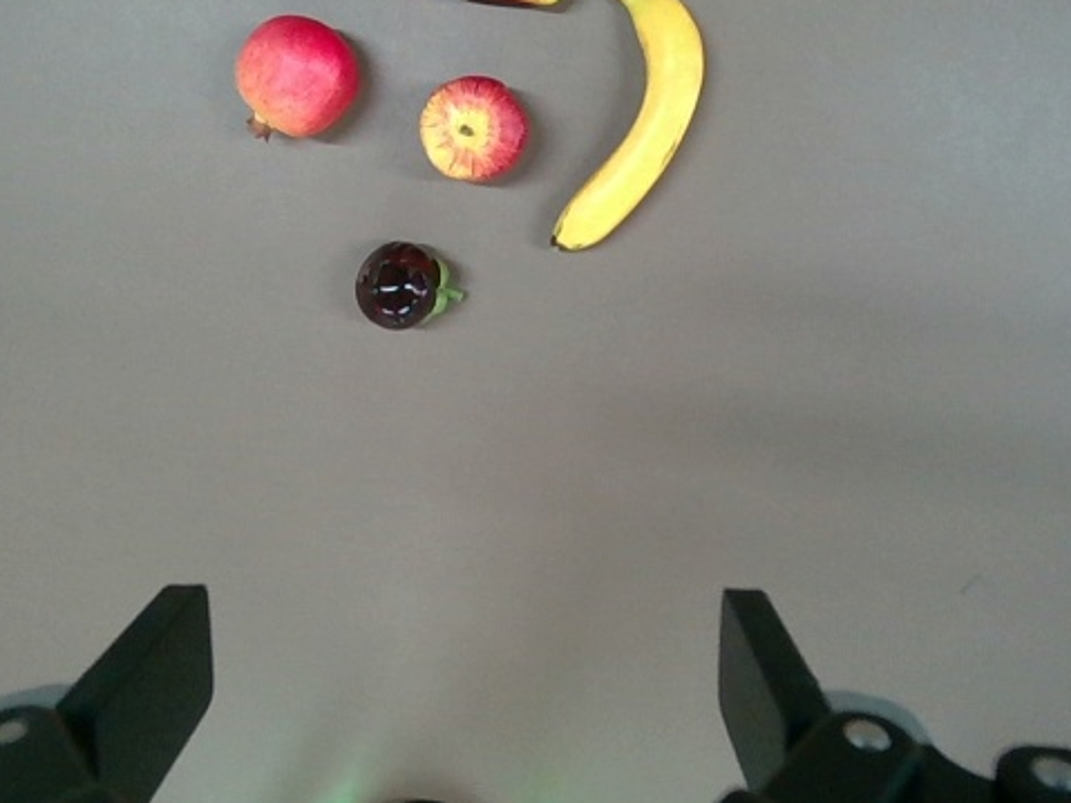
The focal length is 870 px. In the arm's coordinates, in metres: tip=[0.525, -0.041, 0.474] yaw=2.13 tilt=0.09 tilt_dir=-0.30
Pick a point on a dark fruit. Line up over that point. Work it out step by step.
Dark fruit: pixel (405, 285)
Spot straight below the gripper: (548, 296)
Gap right in the image: about -0.096 m
Gap up in the image: about 0.016 m
Image right, in the arm's axes = (cos(yaw), sin(yaw)) = (cos(2.13), sin(2.13)) = (-0.531, 0.848)
Image up, in the arm's axes = (-sin(yaw), cos(yaw)) = (-0.848, -0.531)
Move = gap right * image right + gap up * image up = -0.096 * (-0.531, 0.848) + 0.016 * (-0.848, -0.531) = (0.037, -0.090) m
Target = tip + move = (0.525, -0.041) + (0.037, -0.090) = (0.562, -0.131) m
Distance to move = sqrt(0.037^2 + (-0.090)^2) = 0.097 m
Already lined up (within 0.02 m)? 0.097 >= 0.02, so no
